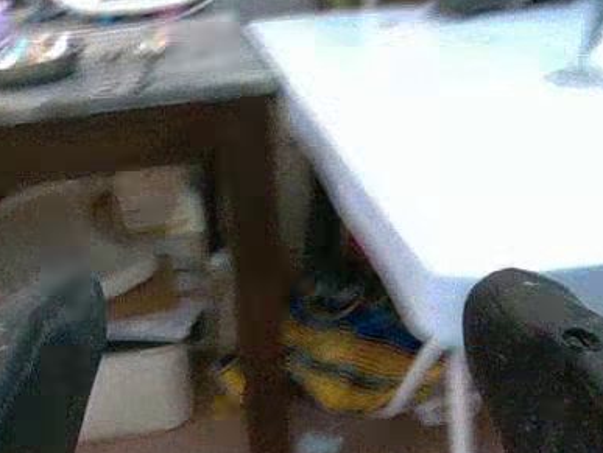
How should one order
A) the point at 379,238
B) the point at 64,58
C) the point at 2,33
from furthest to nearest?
the point at 2,33, the point at 64,58, the point at 379,238

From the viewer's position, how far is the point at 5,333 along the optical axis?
69mm

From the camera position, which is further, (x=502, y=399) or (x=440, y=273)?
(x=440, y=273)

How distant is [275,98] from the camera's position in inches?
25.80

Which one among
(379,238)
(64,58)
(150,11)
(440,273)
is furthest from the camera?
(150,11)

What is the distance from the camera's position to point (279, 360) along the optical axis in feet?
2.799

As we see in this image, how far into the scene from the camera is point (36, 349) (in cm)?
6.8

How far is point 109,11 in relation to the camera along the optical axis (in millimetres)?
919

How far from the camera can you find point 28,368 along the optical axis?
6.5 centimetres

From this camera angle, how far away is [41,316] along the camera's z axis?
0.073 metres

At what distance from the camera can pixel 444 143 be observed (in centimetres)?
45.4

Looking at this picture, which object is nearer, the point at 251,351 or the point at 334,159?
the point at 334,159

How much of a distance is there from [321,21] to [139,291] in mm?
526

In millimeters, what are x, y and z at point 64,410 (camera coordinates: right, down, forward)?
(-30, 24, 77)

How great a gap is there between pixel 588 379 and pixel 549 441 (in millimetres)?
12

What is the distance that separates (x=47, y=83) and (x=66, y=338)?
25.61 inches

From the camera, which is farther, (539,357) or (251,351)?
(251,351)

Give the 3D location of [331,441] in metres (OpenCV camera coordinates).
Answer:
(0.051, 0.374, 1.082)

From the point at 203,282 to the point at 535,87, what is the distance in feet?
2.234

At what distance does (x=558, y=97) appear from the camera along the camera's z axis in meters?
0.539

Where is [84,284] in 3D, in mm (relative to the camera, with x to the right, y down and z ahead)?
(-31, 8, 89)

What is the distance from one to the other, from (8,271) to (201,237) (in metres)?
0.352

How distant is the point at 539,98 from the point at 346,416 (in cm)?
75.7
